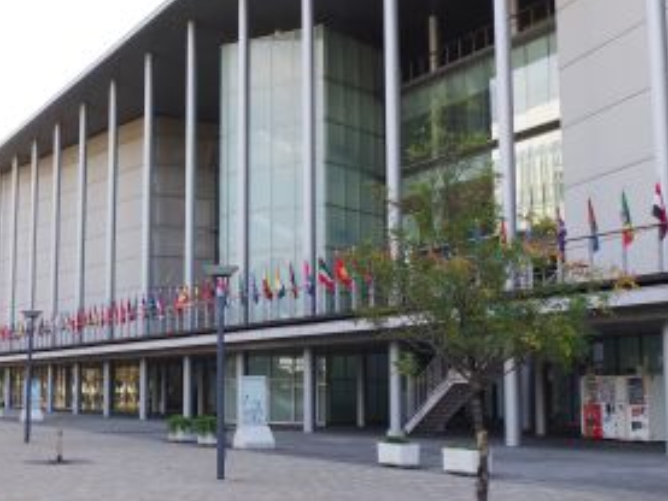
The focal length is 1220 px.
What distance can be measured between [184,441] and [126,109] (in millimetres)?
40240

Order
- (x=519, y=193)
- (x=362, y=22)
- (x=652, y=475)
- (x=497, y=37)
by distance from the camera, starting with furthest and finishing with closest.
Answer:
1. (x=362, y=22)
2. (x=519, y=193)
3. (x=497, y=37)
4. (x=652, y=475)

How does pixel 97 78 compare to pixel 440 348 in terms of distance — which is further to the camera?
pixel 97 78

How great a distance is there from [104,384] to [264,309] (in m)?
23.7

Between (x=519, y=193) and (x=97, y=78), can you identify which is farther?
(x=97, y=78)

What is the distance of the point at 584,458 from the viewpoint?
3261 cm

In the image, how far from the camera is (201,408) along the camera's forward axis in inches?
2692

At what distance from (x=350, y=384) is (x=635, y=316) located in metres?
27.8

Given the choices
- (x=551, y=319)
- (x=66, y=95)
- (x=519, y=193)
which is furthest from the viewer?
(x=66, y=95)

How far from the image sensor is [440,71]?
182 ft

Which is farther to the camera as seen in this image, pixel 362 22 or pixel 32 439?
pixel 362 22

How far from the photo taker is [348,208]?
5772cm

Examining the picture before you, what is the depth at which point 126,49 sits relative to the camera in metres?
63.8

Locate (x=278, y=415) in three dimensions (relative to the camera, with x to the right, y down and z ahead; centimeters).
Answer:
(-261, 759, 5701)

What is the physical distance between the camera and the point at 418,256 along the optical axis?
16.0 metres

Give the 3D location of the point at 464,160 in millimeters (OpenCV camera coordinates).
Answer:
(1842, -1304, 17721)

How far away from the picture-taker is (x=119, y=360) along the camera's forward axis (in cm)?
7305

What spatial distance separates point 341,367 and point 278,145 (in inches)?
432

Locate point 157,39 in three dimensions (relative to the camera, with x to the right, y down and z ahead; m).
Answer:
(-9.20, -11.08, 62.87)

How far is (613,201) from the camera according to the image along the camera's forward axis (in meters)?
38.8

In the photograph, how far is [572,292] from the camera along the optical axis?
1624 cm

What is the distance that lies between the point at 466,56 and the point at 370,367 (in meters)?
15.1

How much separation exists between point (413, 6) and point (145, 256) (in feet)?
65.8
